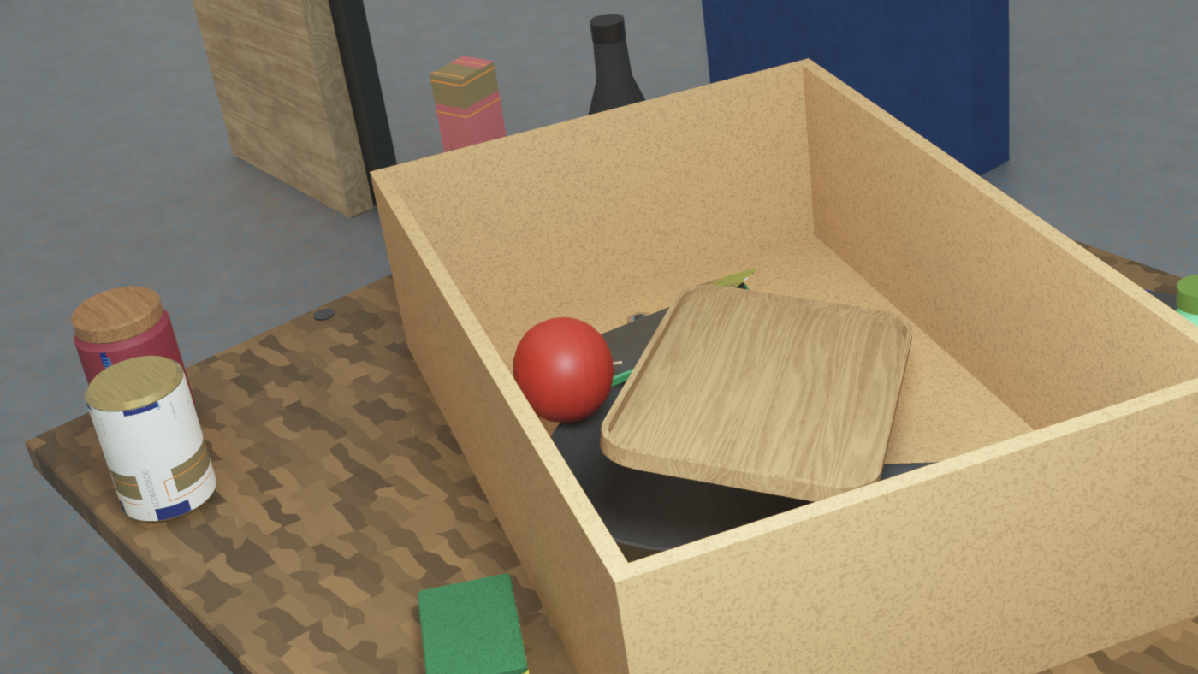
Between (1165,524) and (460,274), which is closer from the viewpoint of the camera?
(1165,524)

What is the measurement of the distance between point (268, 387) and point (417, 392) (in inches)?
5.44

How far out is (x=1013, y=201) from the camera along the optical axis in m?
1.173

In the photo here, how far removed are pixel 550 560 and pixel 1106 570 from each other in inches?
13.31

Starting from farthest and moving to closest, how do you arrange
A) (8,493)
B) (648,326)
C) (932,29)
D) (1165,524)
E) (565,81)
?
1. (565,81)
2. (932,29)
3. (8,493)
4. (648,326)
5. (1165,524)

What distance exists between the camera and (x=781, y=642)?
92.3cm

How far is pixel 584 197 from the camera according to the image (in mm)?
1428

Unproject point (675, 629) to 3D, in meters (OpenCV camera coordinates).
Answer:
(0.041, 0.158, 0.892)

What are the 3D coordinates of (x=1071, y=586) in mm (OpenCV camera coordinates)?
(281, 148, 982)

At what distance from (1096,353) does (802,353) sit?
0.673ft

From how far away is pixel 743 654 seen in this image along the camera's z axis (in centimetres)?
91.8

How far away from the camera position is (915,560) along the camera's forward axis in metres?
0.929

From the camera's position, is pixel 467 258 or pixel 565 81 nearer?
pixel 467 258

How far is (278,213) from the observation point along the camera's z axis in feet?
11.888

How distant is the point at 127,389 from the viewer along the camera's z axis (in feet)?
4.022

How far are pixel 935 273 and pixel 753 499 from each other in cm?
25.7

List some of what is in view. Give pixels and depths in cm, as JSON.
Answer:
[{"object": "can", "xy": [151, 438], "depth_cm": 122.5}, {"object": "coin", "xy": [323, 314], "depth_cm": 151.8}]

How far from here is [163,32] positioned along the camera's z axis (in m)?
4.821
